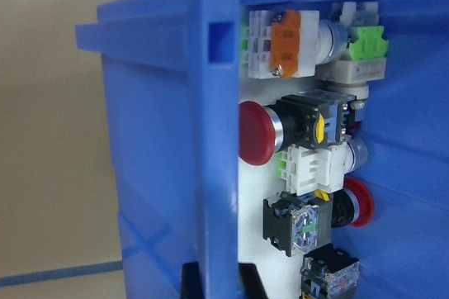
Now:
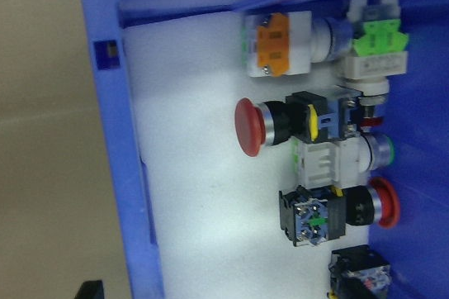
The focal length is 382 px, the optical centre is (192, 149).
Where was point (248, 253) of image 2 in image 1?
hidden
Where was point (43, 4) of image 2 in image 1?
out of view
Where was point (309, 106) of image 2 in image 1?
moved
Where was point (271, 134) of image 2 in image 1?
moved
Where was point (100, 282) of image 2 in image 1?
on the gripper
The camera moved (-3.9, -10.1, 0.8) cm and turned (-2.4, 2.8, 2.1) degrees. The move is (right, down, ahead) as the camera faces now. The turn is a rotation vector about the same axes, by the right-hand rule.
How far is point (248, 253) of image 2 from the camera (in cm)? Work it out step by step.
Match in image 1: hidden, so can't triangulate
Depth ≈ 30.5 cm
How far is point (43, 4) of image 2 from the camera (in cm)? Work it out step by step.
Match in image 1: out of view, so can't triangulate
Depth ≈ 24.9 cm
